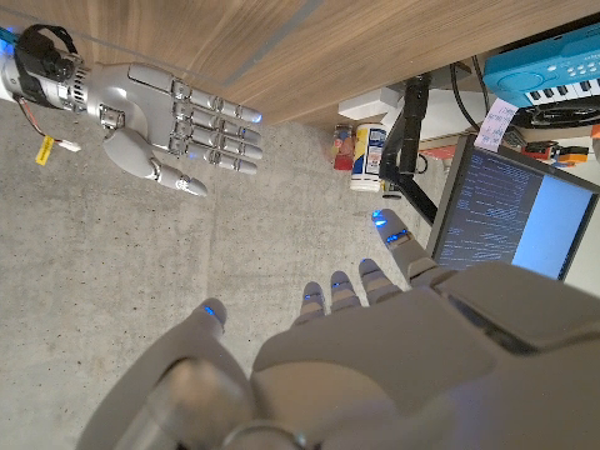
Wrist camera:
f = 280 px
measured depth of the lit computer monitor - 67cm
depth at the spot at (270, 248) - 105cm
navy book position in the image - navy book not found
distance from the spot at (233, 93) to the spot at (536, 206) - 79cm
